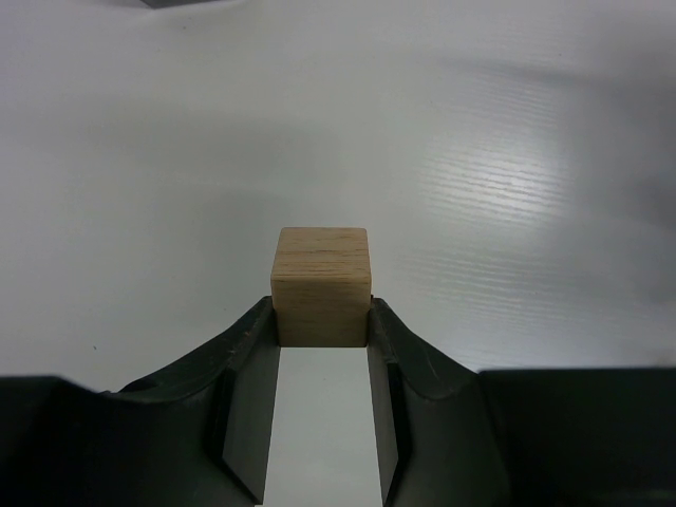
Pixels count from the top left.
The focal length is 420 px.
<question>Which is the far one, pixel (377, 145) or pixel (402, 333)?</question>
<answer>pixel (377, 145)</answer>
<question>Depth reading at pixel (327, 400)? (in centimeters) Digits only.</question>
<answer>29.0</answer>
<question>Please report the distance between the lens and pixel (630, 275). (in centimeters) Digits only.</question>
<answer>25.5</answer>
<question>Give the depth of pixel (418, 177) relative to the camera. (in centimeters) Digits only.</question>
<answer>25.7</answer>
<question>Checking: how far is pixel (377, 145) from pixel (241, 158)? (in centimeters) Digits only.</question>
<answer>8.8</answer>
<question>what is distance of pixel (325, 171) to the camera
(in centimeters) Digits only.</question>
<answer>26.2</answer>
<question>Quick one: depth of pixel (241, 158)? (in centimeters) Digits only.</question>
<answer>26.6</answer>
